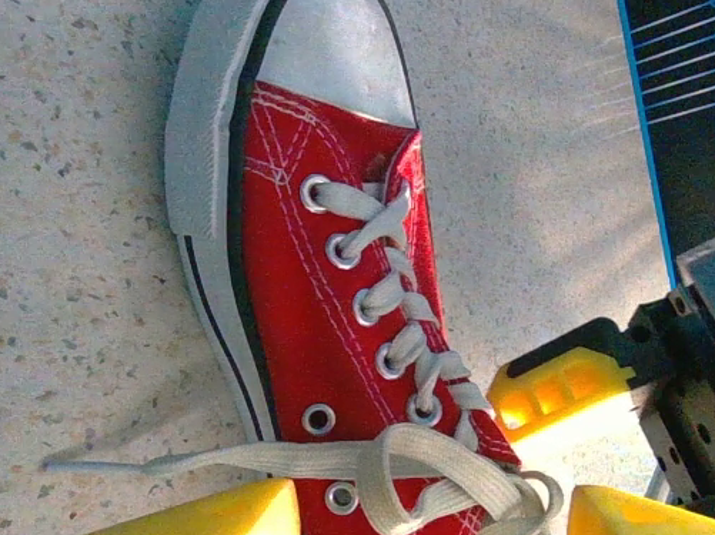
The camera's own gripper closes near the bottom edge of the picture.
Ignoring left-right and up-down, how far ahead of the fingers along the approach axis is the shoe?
~7.1 centimeters
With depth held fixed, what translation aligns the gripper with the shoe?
3.5 centimeters left; 3.9 centimeters up
